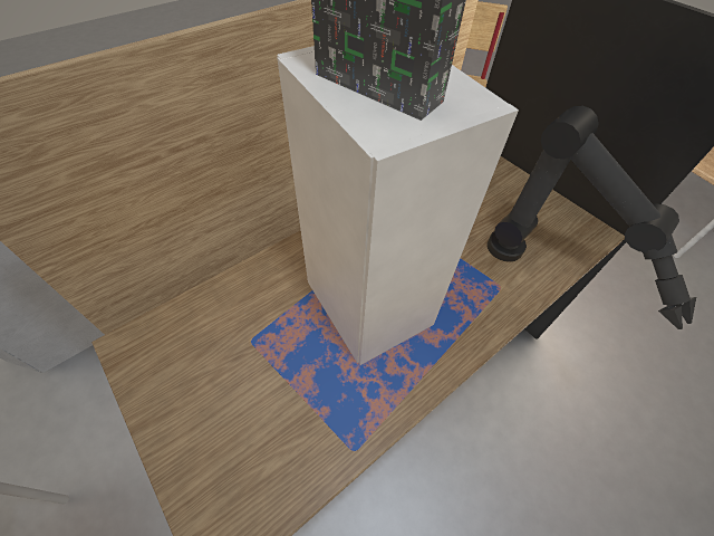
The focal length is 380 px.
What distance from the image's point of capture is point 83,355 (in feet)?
5.627

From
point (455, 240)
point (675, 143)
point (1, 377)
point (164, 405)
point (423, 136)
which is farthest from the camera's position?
point (1, 377)

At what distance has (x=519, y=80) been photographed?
1259 mm

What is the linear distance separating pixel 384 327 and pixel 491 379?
106.6 centimetres

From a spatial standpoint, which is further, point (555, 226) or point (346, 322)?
point (555, 226)

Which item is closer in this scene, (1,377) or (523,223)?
(523,223)

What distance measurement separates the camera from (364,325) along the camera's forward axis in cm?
78.4

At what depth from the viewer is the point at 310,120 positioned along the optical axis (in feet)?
1.890

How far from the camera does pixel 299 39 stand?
0.954 m

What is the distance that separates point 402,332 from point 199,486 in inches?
21.49

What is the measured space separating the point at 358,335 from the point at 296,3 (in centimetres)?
78.1

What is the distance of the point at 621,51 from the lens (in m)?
1.000

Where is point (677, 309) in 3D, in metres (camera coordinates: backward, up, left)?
(-0.897, -0.098, -0.752)

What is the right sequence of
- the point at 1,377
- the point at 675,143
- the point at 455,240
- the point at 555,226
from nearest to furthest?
1. the point at 455,240
2. the point at 675,143
3. the point at 555,226
4. the point at 1,377

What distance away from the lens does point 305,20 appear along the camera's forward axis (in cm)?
93.1

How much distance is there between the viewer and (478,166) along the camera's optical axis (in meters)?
0.575

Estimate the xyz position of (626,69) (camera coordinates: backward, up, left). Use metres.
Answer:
(-1.012, 0.524, -0.713)

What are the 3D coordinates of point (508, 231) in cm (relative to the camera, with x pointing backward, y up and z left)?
(-108.2, 10.3, -42.8)

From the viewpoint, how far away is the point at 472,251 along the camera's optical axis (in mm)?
1179

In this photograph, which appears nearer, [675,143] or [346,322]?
[346,322]

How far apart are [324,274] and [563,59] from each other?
0.954 metres

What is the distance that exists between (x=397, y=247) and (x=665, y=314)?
746 mm

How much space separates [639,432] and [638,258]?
100.3 centimetres
